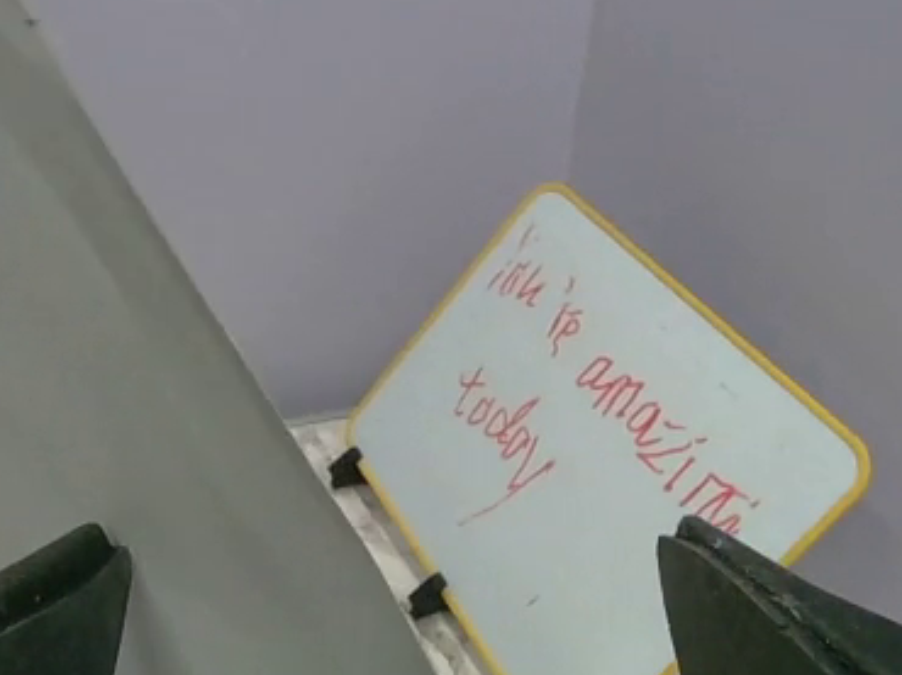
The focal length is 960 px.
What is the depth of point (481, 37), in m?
0.780
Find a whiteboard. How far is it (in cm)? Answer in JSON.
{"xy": [574, 408], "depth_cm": 68.2}
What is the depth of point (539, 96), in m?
0.834
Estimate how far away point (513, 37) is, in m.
0.791
